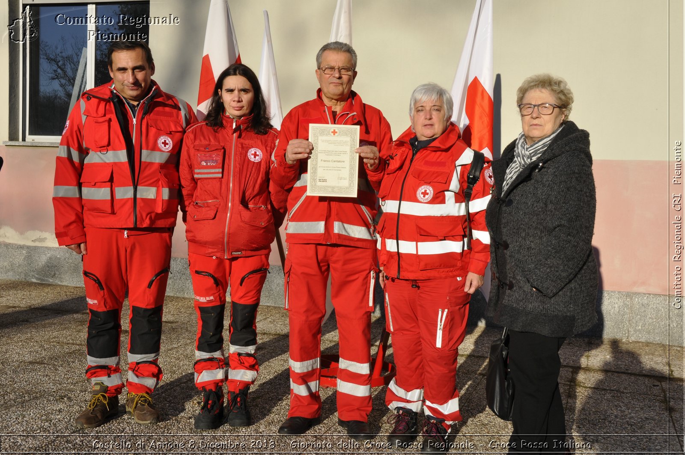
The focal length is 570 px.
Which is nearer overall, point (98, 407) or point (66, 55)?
point (98, 407)

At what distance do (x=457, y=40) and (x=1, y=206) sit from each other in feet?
20.0

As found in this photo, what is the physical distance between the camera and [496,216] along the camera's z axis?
2.67m

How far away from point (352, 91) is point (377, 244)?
92 cm

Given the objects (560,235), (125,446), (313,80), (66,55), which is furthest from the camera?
(66,55)

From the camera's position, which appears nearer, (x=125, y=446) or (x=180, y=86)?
(x=125, y=446)

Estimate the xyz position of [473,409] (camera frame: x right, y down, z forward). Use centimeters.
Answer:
(85, 117, 369)

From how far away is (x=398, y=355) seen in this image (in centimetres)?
326

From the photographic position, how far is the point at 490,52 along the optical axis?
5145 millimetres

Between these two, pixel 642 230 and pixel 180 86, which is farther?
pixel 180 86

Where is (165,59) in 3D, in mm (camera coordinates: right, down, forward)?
(-2146, -2029, 6922)

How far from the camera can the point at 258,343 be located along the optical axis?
5.05 m

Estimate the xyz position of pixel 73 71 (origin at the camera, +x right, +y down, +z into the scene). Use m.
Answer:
(-3.56, -2.07, 7.57)

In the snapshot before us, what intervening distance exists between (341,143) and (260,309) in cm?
360

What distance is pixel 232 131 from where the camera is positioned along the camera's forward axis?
341cm

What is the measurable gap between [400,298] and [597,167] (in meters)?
3.26

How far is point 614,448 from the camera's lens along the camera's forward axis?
3184 millimetres

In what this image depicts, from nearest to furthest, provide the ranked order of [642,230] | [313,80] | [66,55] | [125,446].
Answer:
[125,446]
[642,230]
[313,80]
[66,55]

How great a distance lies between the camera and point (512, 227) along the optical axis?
257cm

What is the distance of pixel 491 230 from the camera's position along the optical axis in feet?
8.86

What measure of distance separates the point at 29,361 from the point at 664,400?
4.59 meters

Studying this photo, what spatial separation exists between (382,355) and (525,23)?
11.7 ft

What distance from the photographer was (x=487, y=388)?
2.66m
